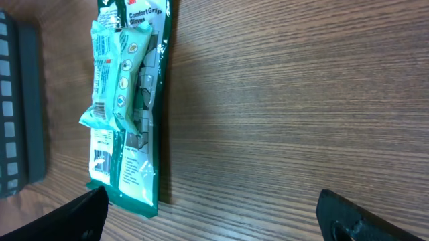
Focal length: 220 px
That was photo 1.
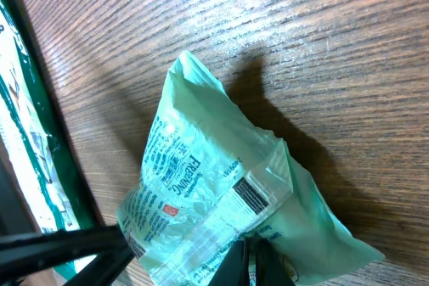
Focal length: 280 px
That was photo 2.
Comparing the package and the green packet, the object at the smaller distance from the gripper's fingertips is the package.
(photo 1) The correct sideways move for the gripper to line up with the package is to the left.
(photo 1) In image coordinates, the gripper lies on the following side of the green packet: right.
